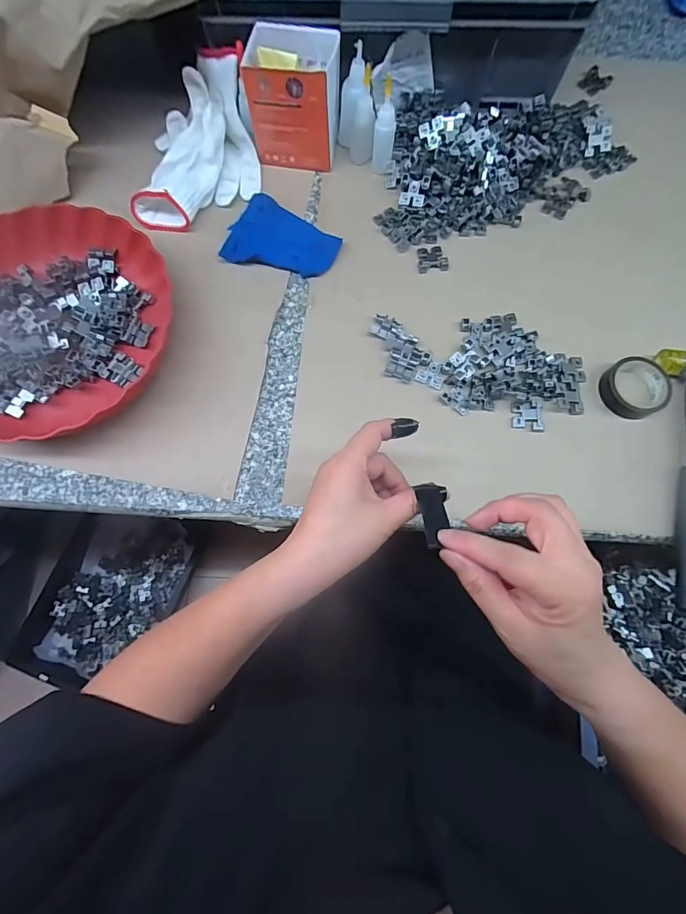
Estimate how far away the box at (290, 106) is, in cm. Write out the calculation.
Endpoints: (290, 24), (287, 168)
Actual size ≈ 15.8 cm
Apparent size = √((290 − 287)² + (168 − 24)²) = 144 px
Focal length ≈ 400 px
Distance from the camera = focal length × actual size / apparent size = 400 × 15.8 / 144 = 43.9 cm
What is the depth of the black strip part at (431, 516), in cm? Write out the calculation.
Endpoints: (423, 483), (439, 549)
Actual size ≈ 4.5 cm
Apparent size = √((439 − 423)² + (549 − 483)²) = 68 px
Distance from the camera = focal length × actual size / apparent size = 400 × 4.5 / 68 = 26.5 cm
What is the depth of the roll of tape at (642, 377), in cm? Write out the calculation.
Endpoints: (597, 388), (672, 388)
Actual size ≈ 7.4 cm
Apparent size = 672 − 597 = 75 px
Distance from the camera = focal length × actual size / apparent size = 400 × 7.4 / 75 = 39.5 cm
